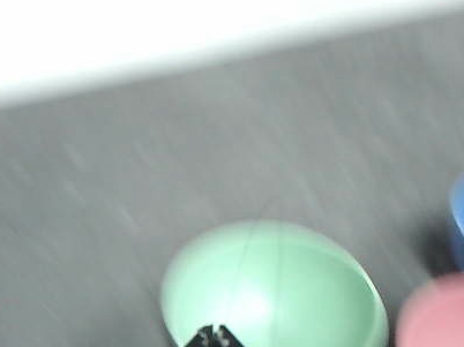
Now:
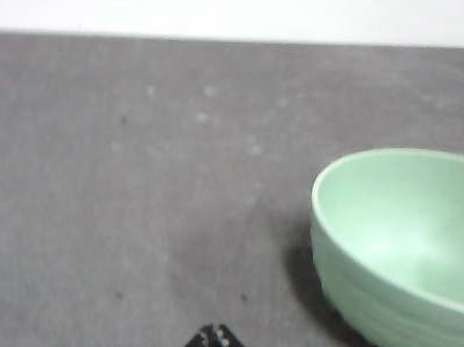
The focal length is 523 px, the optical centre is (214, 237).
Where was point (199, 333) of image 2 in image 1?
on the gripper
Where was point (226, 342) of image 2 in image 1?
on the gripper
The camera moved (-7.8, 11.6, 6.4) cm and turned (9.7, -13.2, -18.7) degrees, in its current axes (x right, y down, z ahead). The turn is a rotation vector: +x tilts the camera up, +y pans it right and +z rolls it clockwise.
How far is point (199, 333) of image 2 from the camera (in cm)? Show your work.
Match in image 1: it moves with the camera, so can't triangulate
Depth by eye ≈ 12.6 cm
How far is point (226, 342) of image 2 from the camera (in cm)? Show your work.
Match in image 1: it moves with the camera, so can't triangulate
Depth by eye ≈ 12.0 cm
